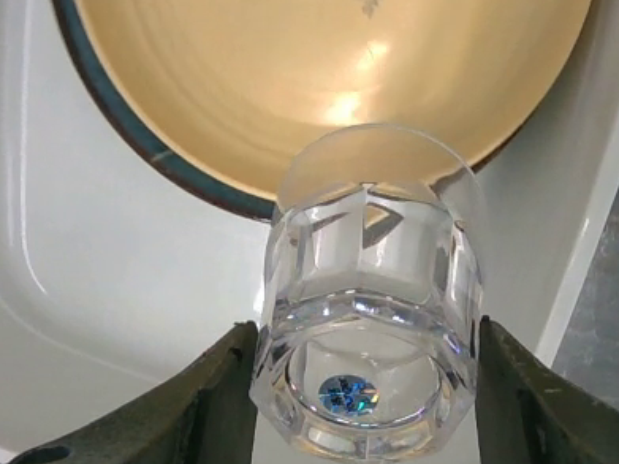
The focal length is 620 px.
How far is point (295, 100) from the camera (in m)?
0.26
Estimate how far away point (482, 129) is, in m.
0.24
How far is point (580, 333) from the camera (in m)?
0.30
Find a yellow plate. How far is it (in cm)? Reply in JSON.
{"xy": [263, 15], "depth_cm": 25.6}
